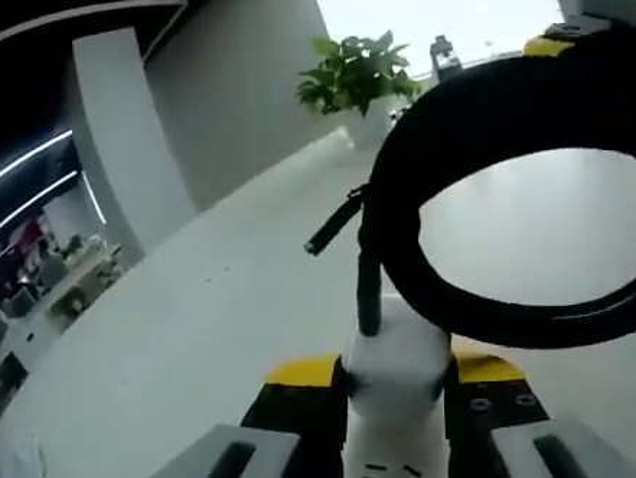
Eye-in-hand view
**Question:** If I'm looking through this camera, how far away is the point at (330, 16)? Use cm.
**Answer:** Roughly 191.8 centimeters.

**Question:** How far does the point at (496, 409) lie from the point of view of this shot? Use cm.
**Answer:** Close to 6.3 centimeters.

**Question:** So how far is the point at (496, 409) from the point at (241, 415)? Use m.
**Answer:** It comes to 0.185 meters.

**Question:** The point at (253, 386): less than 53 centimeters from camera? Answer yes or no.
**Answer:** Yes.

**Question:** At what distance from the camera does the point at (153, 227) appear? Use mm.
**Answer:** 2431 millimeters, roughly.

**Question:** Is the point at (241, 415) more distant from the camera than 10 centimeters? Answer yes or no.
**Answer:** Yes.

